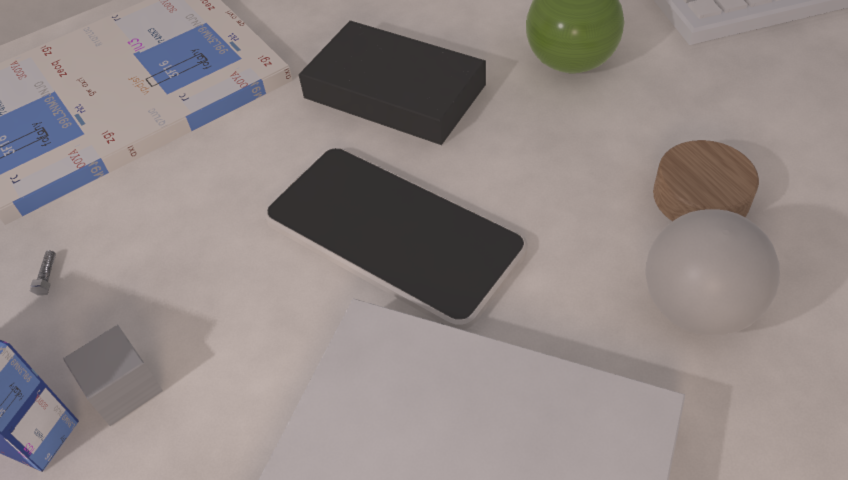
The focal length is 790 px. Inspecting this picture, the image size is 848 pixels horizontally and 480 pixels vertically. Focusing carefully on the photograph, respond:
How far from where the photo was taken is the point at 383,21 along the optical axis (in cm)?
58.0

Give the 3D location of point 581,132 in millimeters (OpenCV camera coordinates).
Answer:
(98, -67, 496)

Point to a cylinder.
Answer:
(704, 179)

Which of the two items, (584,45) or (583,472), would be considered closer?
(583,472)

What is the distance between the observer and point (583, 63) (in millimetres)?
504

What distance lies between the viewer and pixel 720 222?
36.8 cm

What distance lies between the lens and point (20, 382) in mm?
346

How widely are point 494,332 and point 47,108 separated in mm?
333

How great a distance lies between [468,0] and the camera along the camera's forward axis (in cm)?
59.0

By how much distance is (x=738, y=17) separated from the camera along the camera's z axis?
1.757 feet

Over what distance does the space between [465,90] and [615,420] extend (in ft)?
0.775

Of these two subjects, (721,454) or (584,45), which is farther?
(584,45)

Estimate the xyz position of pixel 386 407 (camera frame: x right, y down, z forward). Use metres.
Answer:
(-0.017, 0.076, 0.359)

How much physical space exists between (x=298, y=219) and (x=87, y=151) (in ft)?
0.490

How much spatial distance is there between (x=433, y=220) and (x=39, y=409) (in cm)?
21.9

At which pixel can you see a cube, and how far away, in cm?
(112, 375), 37.4 cm

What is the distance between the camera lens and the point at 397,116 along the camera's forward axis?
49.6 cm

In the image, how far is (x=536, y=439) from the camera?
0.345 metres

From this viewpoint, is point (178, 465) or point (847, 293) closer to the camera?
point (178, 465)
